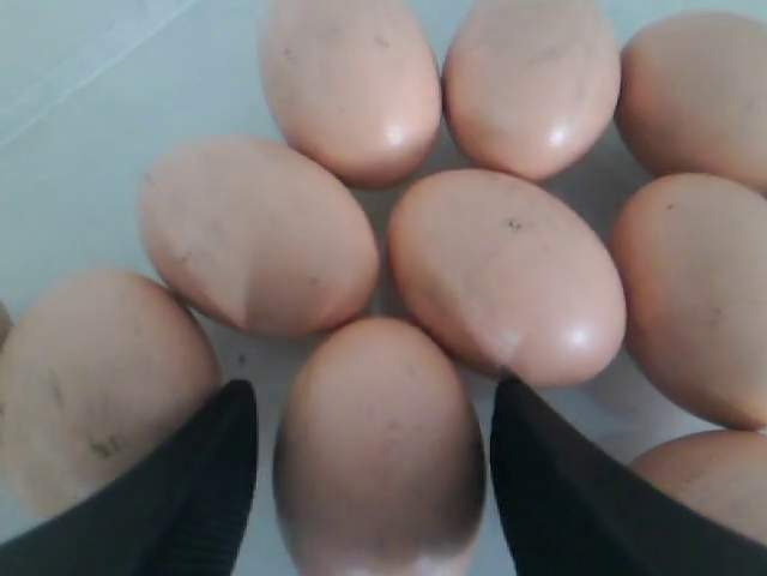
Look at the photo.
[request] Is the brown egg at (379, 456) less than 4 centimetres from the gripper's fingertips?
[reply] Yep
